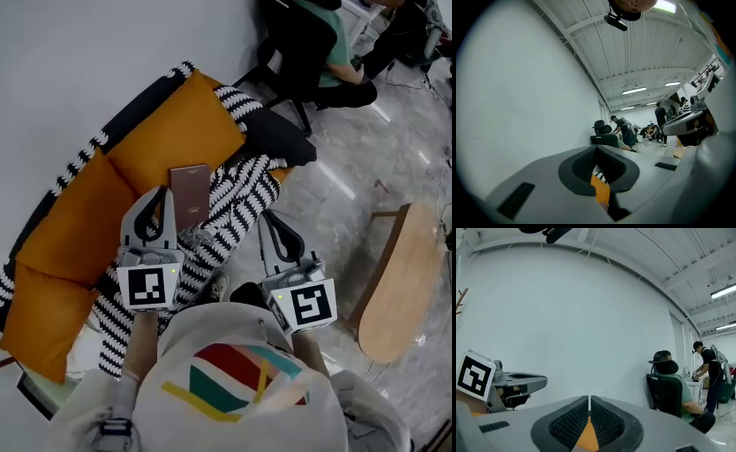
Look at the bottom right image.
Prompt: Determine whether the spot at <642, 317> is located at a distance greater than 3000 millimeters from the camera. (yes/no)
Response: No.

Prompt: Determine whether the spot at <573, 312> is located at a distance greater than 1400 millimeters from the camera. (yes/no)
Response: No.

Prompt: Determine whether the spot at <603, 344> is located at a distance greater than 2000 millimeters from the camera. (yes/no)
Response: No.

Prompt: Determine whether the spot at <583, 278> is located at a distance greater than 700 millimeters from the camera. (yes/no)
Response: Yes.

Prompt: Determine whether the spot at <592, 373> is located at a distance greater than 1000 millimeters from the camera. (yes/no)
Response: No.

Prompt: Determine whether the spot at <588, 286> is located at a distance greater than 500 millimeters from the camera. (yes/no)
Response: Yes.

